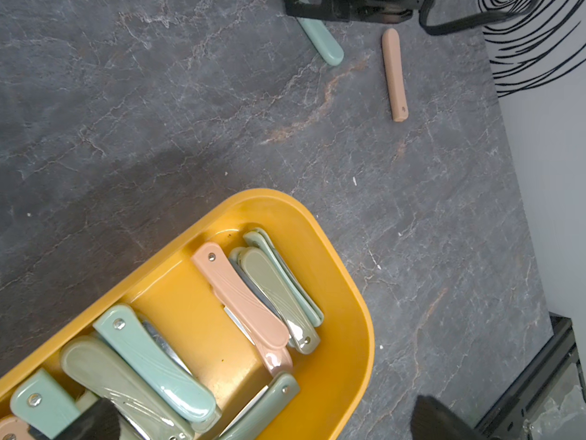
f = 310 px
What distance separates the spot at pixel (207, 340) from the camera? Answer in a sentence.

Relative to the camera, the spot at pixel (207, 340) sits at a depth of 22.9 centimeters.

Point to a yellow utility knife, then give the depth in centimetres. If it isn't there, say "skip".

skip

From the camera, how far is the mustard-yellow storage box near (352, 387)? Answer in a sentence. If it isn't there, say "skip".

The estimated depth of the mustard-yellow storage box near (352, 387) from the camera is 22.9 centimeters.

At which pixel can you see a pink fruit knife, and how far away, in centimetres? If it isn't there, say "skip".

(395, 78), 37.7 centimeters

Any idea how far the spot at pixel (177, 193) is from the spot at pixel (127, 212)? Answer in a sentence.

Going straight from the spot at pixel (177, 193) to the spot at pixel (127, 212) covers 3.8 centimeters.

